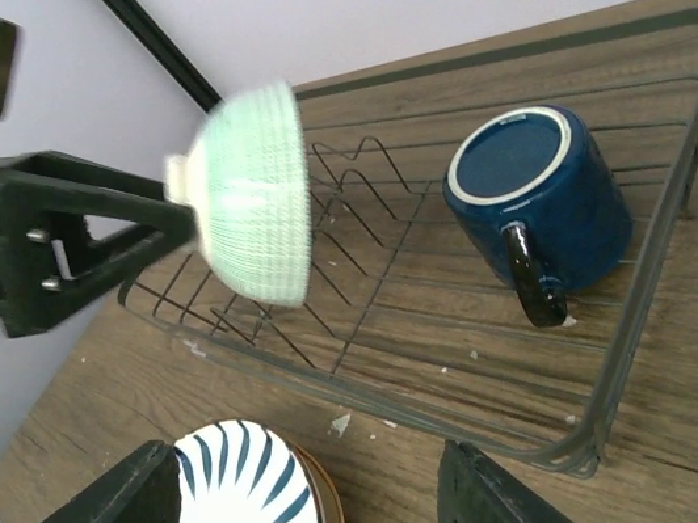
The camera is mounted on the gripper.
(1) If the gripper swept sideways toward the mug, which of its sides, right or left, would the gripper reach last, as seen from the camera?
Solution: Right.
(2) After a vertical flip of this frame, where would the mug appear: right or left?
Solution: Right.
